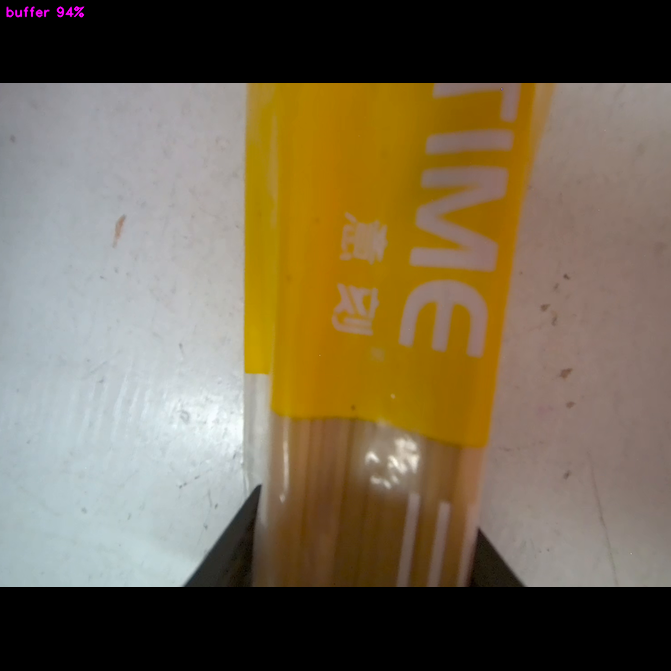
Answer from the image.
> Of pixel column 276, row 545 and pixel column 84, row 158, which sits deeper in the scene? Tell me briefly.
Pixel column 84, row 158.
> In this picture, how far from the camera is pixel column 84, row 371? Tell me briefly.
Depth: 102 millimetres.
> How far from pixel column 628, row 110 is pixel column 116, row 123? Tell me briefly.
approx 155 millimetres
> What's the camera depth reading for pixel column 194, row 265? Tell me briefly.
Somewhere near 96 millimetres.
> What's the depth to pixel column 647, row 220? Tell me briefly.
Roughly 87 millimetres.
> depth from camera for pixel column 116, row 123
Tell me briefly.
That's 94 millimetres.
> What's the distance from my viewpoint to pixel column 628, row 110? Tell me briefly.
Pixel column 628, row 110 sits about 85 millimetres away.
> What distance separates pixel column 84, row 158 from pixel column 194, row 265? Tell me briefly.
Somewhere around 46 millimetres.
